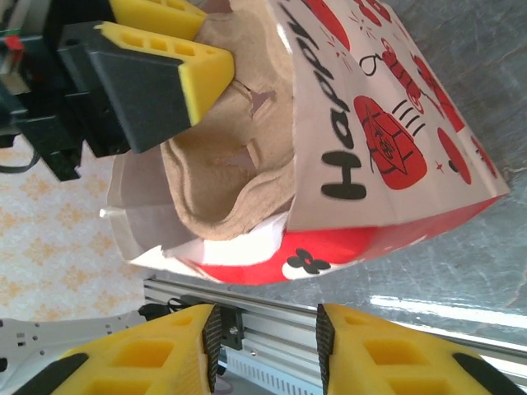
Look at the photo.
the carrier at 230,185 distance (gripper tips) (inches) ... 4
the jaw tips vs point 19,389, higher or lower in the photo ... higher
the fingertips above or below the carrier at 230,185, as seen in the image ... below
